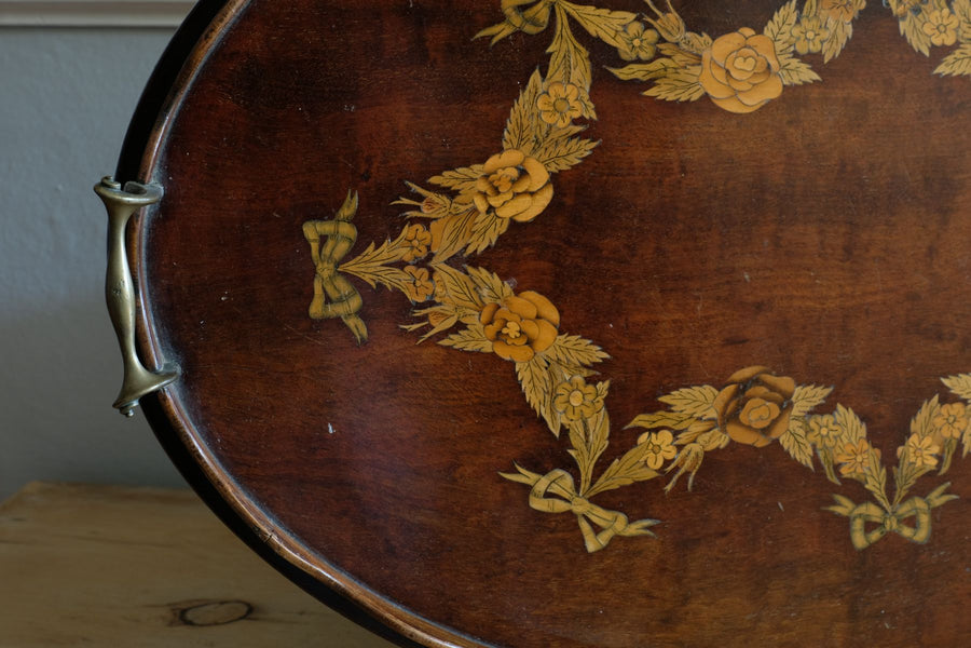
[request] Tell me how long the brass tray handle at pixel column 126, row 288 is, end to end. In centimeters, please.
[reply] 11.0
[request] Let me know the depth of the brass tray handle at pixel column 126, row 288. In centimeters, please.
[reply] 60.8
